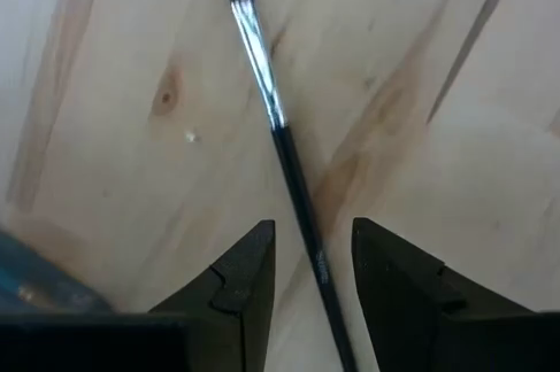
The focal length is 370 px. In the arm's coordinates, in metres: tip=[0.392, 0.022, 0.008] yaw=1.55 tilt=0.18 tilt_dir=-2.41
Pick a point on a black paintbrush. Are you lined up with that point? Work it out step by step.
Black paintbrush: pixel (278, 137)
Spot straight below the gripper: (315, 214)
Offset right in the image ≈ -0.013 m
Offset up in the image ≈ 0.026 m
Image right, in the arm's axes = (cos(yaw), sin(yaw)) = (cos(1.55), sin(1.55)) = (0.021, 1.000)
Image up, in the arm's axes = (-sin(yaw), cos(yaw)) = (-1.000, 0.021)
Move = offset right × image right + offset up × image up = -0.013 × (0.021, 1.000) + 0.026 × (-1.000, 0.021) = (-0.026, -0.012) m
Goal = tip + move = (0.392, 0.022) + (-0.026, -0.012) = (0.366, 0.010) m
Distance to move = √((-0.026)² + (-0.012)²) = 0.029 m
Lined up (within 0.02 m)? 0.029 ≥ 0.02, so no
